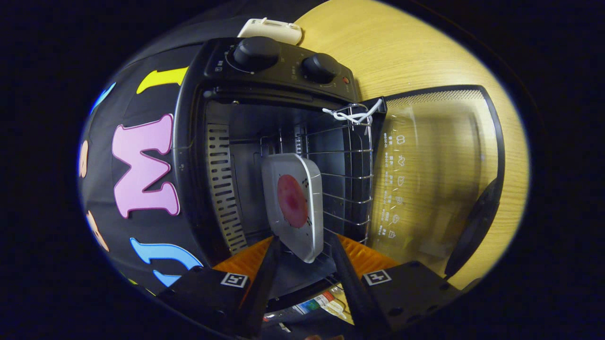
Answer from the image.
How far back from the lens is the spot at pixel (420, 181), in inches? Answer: That's 4.1 inches.
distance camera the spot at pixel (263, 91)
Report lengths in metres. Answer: About 0.093 metres from the camera.
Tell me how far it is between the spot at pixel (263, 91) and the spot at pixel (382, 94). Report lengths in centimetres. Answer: 11.3 centimetres or so.
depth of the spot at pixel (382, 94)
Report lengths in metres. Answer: Estimated at 0.119 metres.
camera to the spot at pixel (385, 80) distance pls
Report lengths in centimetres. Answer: The camera is 11.0 centimetres from the spot at pixel (385, 80).
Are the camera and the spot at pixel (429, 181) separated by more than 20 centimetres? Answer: Nope.
